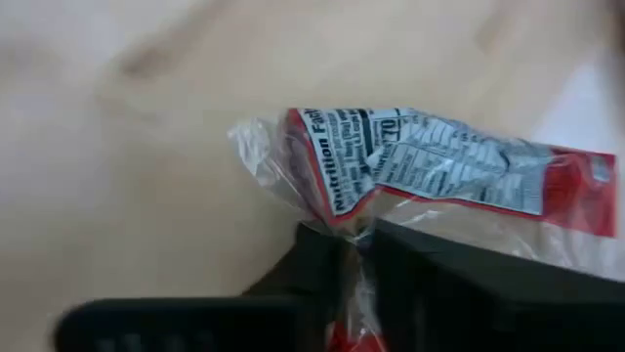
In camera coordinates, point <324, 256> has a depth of 75mm.
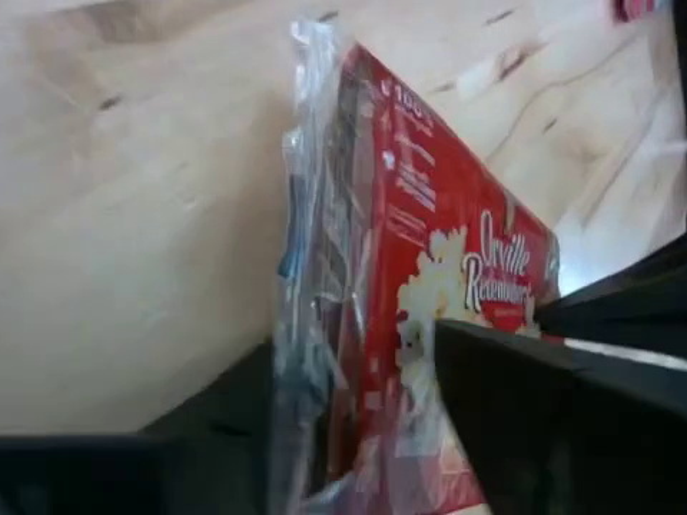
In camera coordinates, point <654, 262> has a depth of 175mm.
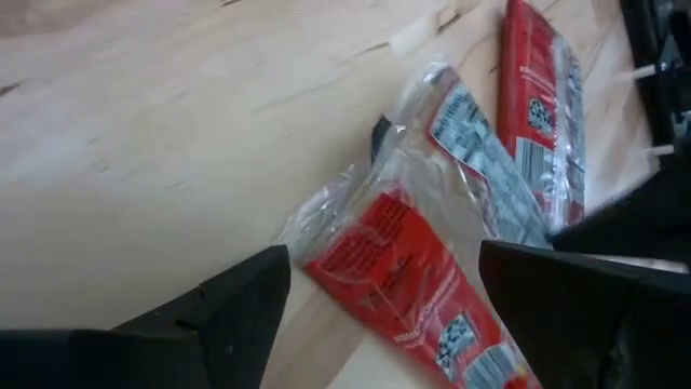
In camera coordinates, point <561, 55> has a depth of 198mm.
